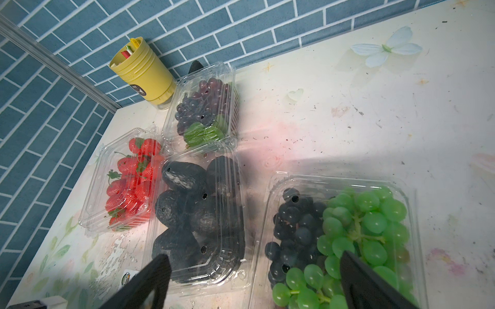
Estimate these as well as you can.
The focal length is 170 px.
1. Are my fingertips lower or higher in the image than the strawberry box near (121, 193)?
The fingertips are lower in the image.
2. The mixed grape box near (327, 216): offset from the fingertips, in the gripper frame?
Move the gripper 8.4 centimeters right, 4.9 centimeters down and 8.4 centimeters forward.
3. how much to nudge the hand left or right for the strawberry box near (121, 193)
Best guess: 26.5 centimeters left.
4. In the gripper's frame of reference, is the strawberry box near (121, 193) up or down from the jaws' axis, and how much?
The TCP, moving up or down in the tool frame to center on the strawberry box near (121, 193), needs to go 12.8 centimeters down.
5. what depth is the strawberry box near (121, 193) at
Around 35.4 centimeters.
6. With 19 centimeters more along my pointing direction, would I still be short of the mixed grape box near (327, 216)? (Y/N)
N
